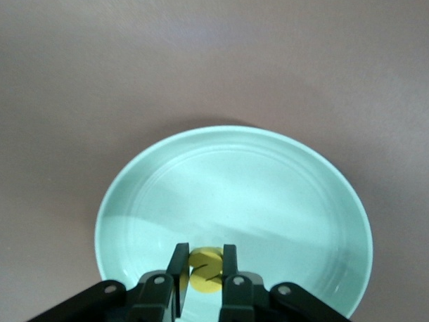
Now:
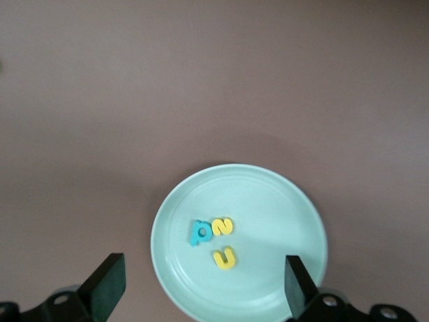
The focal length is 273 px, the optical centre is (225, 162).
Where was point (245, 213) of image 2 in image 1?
[250, 204]
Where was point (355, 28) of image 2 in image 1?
out of view
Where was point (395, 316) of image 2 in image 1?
on the gripper
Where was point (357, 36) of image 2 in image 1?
out of view
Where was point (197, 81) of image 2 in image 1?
out of view
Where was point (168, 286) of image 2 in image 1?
hidden
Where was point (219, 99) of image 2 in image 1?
[225, 3]
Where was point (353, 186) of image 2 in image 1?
[426, 178]
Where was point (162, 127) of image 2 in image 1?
[121, 48]
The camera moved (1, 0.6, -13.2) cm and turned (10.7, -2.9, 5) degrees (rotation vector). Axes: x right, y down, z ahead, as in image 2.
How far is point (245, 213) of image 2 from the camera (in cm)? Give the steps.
Match in image 1: (250, 204)
Lens distortion: small
Without the rotation = (250, 204) rotated by (-10.7, 2.9, -5) degrees = (272, 256)
Disparity in y = 256 − 213 = 43 px
Pixels from centre = 256 − 162 = 94 px
Depth = (focal length × move down − pixels from centre × move ahead) ÷ disparity = (273 × 0.6 − 94 × (-13.2)) ÷ 43 = (163.8 − (-1240.8)) ÷ 43 = 1404.6 ÷ 43 = 32.7 cm
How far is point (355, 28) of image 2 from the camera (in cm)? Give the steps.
Match in image 1: out of view, so can't triangulate
Estimated depth ≈ 30.2 cm
